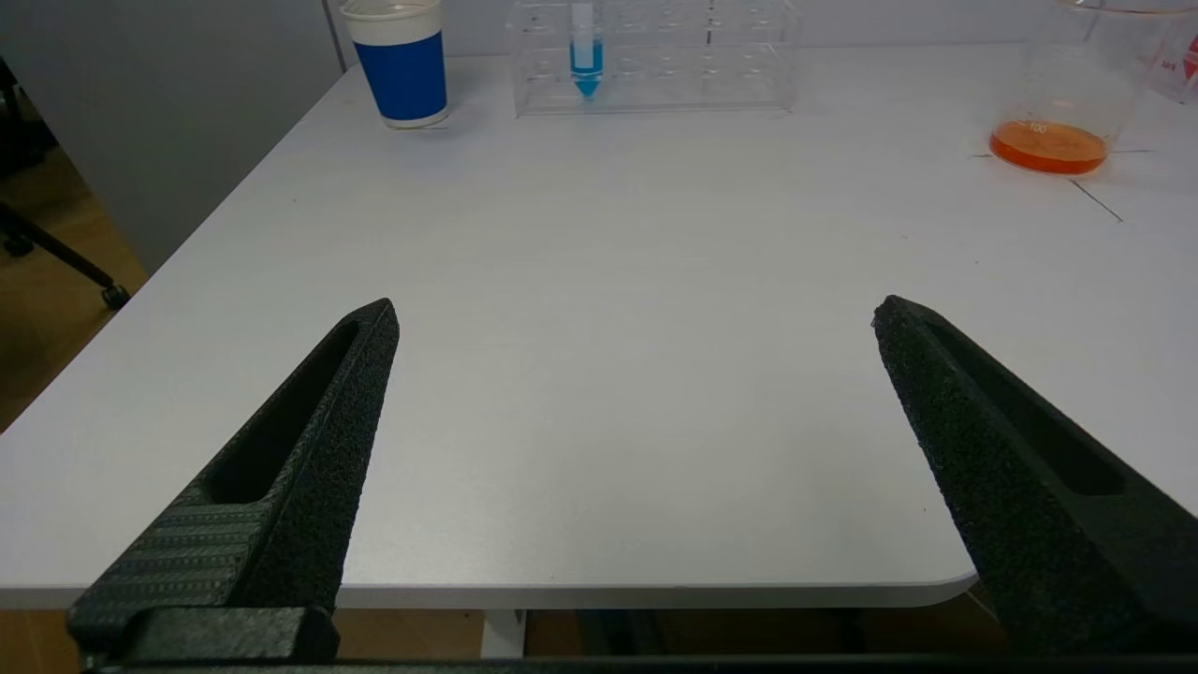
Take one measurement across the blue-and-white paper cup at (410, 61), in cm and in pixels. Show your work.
Actual span ≈ 6.8 cm
Edges: (362, 65), (444, 59)
Apparent span = √((444 − 362)² + (65 − 59)²) = 82 px
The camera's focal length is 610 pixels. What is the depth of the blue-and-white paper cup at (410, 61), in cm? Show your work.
Depth = focal length × actual span ÷ apparent span = 610 × 6.8 ÷ 82 = 50.6 cm
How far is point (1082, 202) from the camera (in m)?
0.402
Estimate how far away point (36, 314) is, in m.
1.759
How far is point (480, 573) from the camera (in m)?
0.224
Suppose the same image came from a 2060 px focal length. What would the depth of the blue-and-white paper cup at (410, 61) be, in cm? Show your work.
Depth = focal length × actual span ÷ apparent span = 2060 × 6.8 ÷ 82 = 170.8 cm
